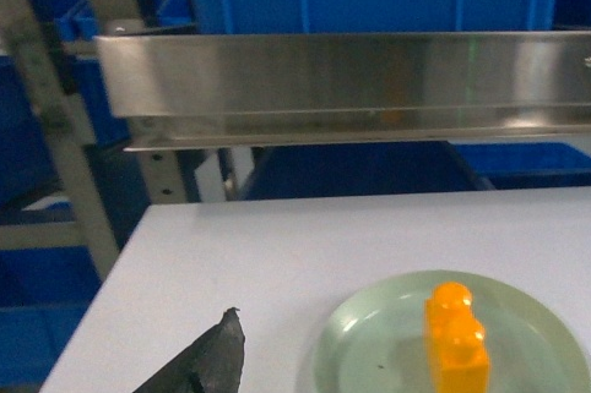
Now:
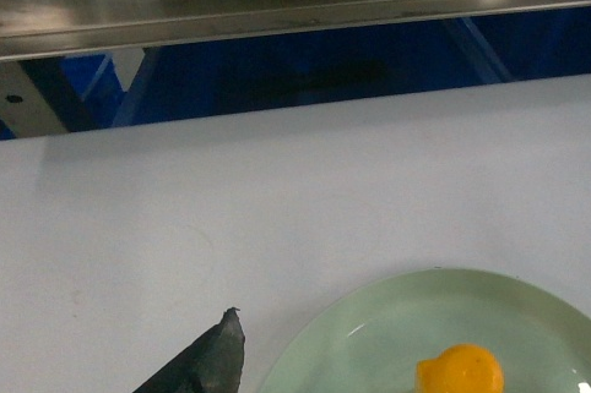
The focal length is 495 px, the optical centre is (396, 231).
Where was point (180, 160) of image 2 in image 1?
[281, 219]
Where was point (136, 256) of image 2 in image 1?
[252, 264]
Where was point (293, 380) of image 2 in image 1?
[348, 323]
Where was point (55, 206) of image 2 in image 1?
[202, 238]
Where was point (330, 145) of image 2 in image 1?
[378, 216]
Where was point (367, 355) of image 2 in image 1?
[394, 317]
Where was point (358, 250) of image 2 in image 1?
[392, 269]
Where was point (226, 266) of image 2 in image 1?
[308, 272]
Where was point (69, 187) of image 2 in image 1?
[211, 229]
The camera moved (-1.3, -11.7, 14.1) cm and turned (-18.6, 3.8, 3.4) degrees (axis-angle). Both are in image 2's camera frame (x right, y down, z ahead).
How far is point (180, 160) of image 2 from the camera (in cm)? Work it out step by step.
Match in image 1: (281, 219)
Lens distortion: small
Without the rotation = (281, 219) rotated by (18.6, -3.8, -3.4) degrees = (232, 58)
Disparity in y = 58 − 160 = -102 px
Pixels from centre = 58 − 231 = -173 px
Depth = (focal length × move down − pixels from centre × move ahead) / disparity = (495 × (-11.7) − (-173) × 14.1) / (-102) = (-5791.5 − (-2439.3)) / (-102) = -3352.2 / (-102) = 32.9 cm
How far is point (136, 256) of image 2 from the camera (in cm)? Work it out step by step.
Match in image 1: (252, 264)
Lens distortion: small
Without the rotation = (252, 264) rotated by (18.6, -3.8, -3.4) degrees = (208, 109)
Disparity in y = 109 − 256 = -147 px
Pixels from centre = 109 − 231 = -122 px
Depth = (focal length × move down − pixels from centre × move ahead) / disparity = (495 × (-11.7) − (-122) × 14.1) / (-147) = (-5791.5 − (-1720.2)) / (-147) = -4071.3 / (-147) = 27.7 cm
